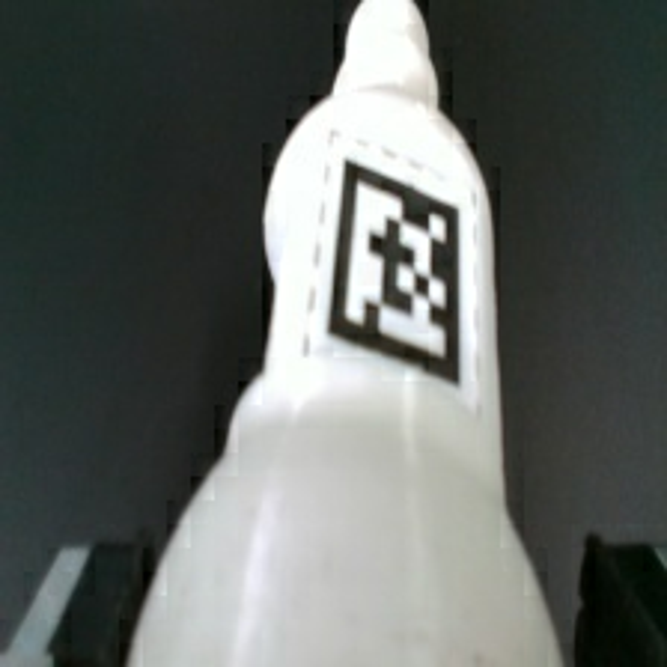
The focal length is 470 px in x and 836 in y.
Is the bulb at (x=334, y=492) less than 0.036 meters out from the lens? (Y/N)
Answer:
N
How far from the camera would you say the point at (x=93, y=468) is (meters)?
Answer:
0.107
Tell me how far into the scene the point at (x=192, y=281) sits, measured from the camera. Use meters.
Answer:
0.119
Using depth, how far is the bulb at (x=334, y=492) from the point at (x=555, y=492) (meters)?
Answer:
0.074
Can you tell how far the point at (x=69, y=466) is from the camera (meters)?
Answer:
0.107
